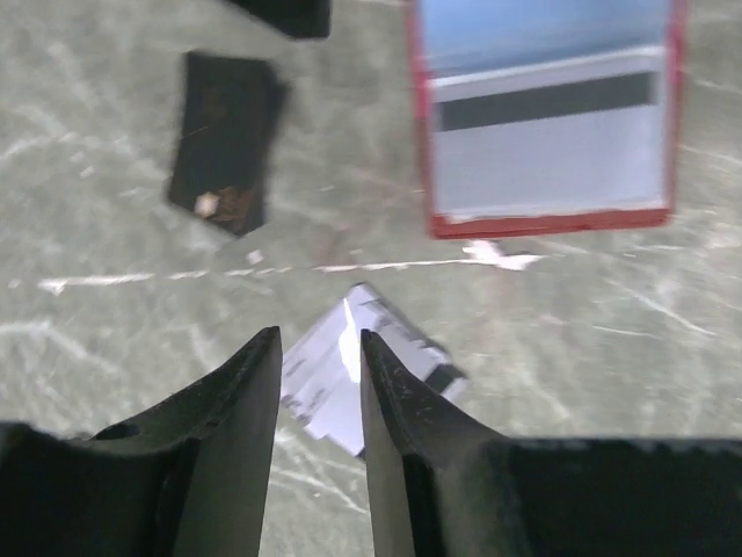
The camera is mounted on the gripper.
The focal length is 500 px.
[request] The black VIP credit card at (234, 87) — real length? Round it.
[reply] Probably 4 in.
